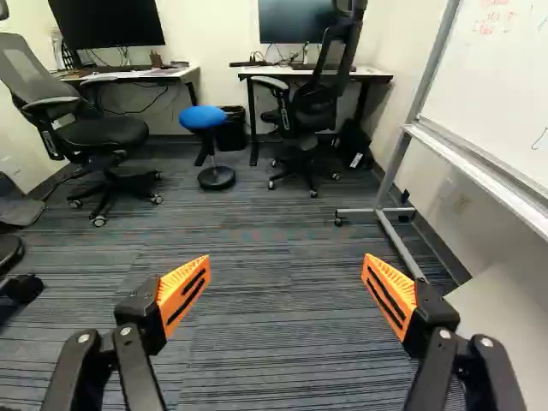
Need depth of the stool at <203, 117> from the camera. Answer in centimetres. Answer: 134
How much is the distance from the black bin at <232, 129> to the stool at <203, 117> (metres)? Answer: 0.87
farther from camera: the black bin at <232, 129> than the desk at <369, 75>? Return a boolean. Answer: true
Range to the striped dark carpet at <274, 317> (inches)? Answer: 38
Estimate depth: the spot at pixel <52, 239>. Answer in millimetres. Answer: 1298
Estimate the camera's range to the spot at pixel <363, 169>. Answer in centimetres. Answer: 202
